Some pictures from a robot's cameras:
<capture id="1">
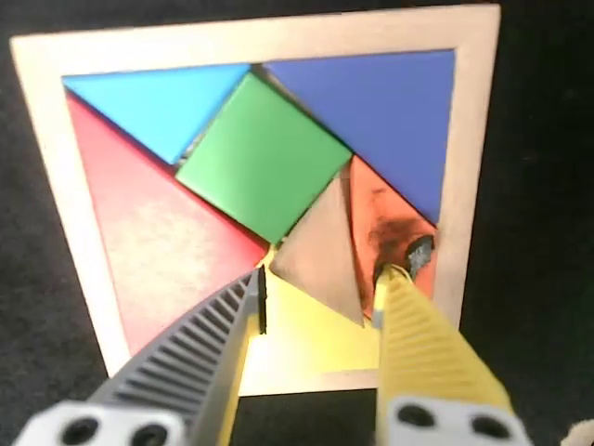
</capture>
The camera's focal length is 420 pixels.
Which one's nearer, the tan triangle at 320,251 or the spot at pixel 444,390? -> The spot at pixel 444,390
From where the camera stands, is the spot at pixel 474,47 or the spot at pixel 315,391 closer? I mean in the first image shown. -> The spot at pixel 474,47
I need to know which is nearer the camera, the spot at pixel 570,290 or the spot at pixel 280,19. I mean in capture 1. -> The spot at pixel 280,19
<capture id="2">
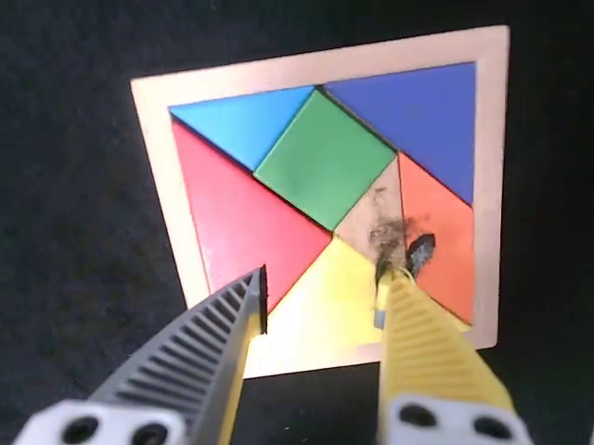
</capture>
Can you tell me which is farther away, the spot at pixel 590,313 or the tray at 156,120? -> The spot at pixel 590,313
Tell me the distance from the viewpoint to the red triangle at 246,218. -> Approximately 0.154 meters
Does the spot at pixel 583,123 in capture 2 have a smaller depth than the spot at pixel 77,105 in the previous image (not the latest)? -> No
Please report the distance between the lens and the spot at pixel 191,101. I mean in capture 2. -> Approximately 0.141 meters
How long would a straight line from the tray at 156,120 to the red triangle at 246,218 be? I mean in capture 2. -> Approximately 0.046 meters
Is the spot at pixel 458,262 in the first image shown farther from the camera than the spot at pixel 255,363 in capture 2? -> No
